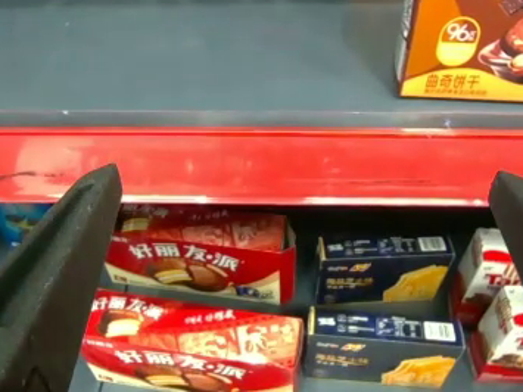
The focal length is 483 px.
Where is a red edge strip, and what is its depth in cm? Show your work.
Position in the image: (246, 167)
Endpoints: (320, 204), (321, 130)
Span in pixels = sqrt((321 - 320)^2 + (204 - 130)^2) = 74 px
Real span: about 4.1 cm
Depth = focal length * real span / span in pixels = 483 * 4.1 / 74 = 26.8 cm
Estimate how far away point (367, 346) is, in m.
0.517
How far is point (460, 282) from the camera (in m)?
0.589
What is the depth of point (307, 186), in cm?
26.0
